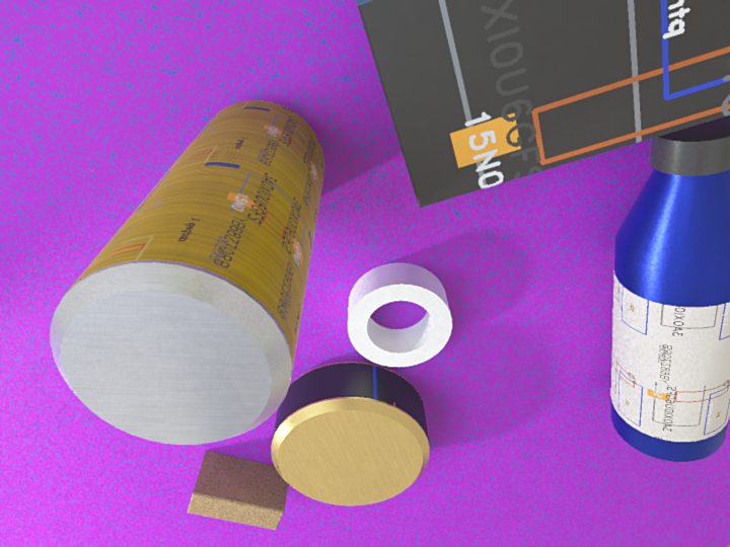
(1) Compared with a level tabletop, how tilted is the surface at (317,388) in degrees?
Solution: About 90 deg.
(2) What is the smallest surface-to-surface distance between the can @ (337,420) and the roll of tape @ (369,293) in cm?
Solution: About 1.3cm.
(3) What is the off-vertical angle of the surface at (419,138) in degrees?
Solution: About 90 deg.
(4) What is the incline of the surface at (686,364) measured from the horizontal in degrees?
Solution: About 16 deg.
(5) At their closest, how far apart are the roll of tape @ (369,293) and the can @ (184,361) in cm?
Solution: About 4.6cm.
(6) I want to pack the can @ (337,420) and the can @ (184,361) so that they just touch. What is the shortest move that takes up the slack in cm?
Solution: About 8.9cm.
